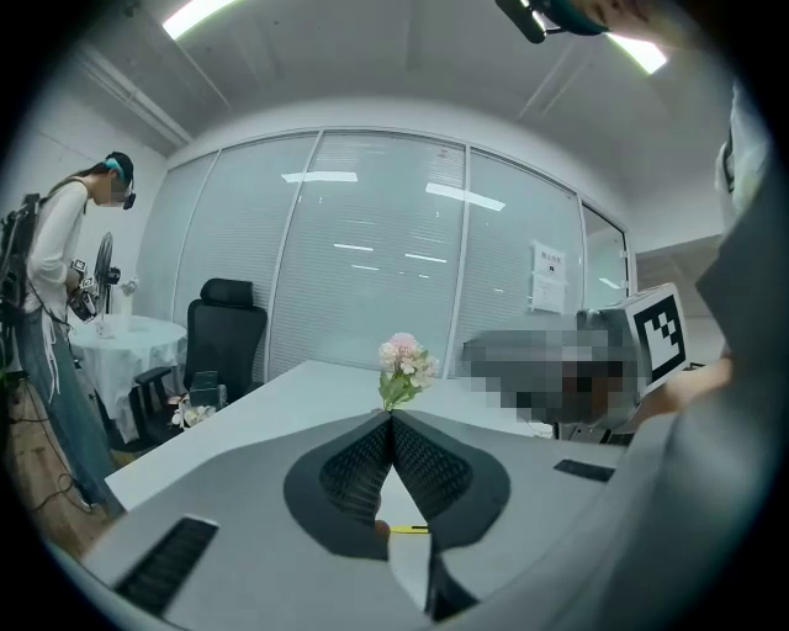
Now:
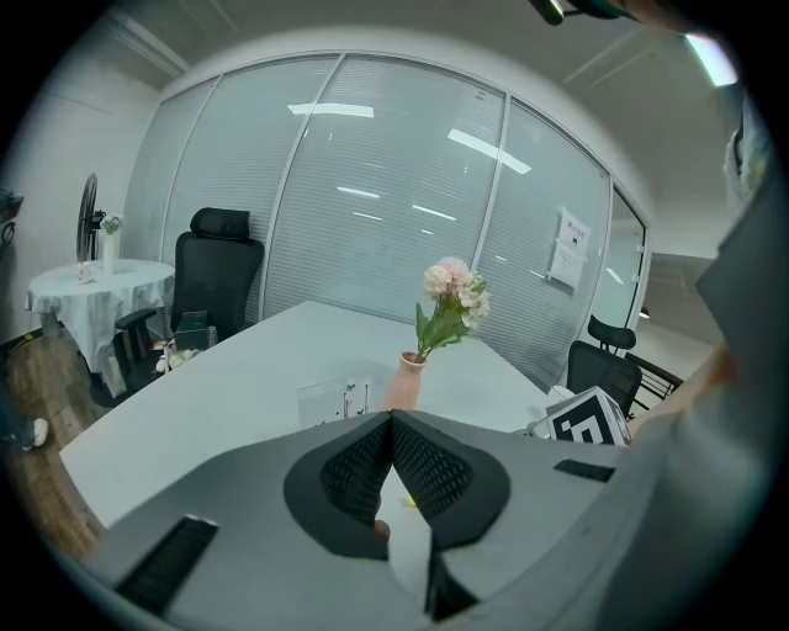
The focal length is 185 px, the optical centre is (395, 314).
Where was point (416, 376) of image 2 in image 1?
hidden
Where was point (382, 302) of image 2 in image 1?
[375, 354]
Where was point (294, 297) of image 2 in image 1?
[296, 355]
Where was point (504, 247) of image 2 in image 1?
[483, 287]
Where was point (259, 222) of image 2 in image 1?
[261, 289]
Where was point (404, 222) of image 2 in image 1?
[387, 280]
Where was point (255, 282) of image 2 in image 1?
[261, 343]
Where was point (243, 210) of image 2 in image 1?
[247, 278]
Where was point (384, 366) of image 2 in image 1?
hidden
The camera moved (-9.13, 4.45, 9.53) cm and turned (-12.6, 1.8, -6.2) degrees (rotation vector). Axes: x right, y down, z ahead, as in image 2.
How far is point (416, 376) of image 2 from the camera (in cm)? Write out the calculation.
Match in image 1: hidden, so can't triangulate
Depth ~ 29.3 cm
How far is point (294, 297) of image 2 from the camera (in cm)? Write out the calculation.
Match in image 1: (296, 355)
Lens distortion: too large to triangulate
Depth ~ 95.2 cm
